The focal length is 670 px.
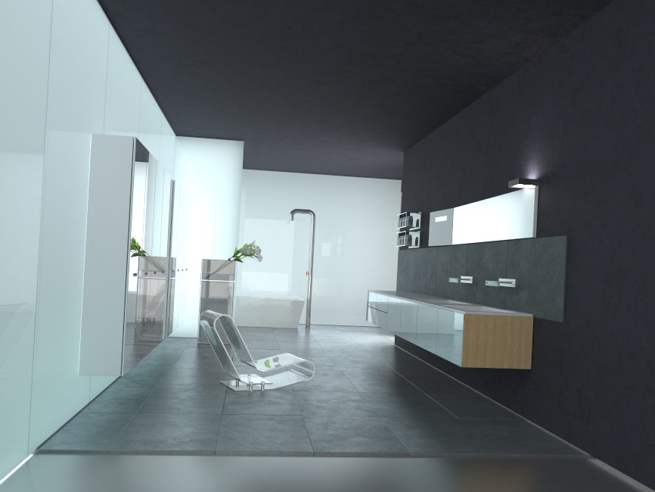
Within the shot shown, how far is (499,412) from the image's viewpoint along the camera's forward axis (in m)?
7.04

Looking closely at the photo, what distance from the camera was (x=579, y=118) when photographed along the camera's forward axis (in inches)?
237

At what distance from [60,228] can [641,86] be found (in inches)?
183

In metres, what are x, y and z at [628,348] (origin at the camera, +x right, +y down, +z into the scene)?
(2.29, 0.78, 5.02)

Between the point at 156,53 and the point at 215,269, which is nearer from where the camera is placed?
the point at 156,53

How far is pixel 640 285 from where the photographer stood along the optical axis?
492 cm

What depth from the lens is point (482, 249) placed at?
8340mm

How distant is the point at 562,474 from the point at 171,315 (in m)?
6.40

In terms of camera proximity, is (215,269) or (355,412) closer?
(355,412)

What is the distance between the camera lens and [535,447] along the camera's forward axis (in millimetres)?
5672

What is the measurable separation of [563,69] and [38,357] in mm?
5264

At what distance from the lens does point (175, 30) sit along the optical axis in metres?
6.95

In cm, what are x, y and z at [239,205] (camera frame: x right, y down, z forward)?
(-167, -77, 1282)

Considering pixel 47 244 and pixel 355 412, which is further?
pixel 355 412

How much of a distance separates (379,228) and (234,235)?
5237mm

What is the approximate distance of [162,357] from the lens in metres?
9.96

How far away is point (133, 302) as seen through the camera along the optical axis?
6.58m

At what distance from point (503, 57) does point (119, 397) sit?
541cm

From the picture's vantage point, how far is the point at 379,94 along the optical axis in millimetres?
8985

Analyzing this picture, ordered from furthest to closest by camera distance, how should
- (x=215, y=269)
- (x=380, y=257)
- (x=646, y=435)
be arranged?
(x=380, y=257) > (x=215, y=269) > (x=646, y=435)

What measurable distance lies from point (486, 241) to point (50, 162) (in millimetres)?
5106

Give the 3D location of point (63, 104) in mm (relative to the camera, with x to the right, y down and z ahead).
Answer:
(-2057, -1106, 5335)

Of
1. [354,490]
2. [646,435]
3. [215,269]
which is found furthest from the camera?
[215,269]
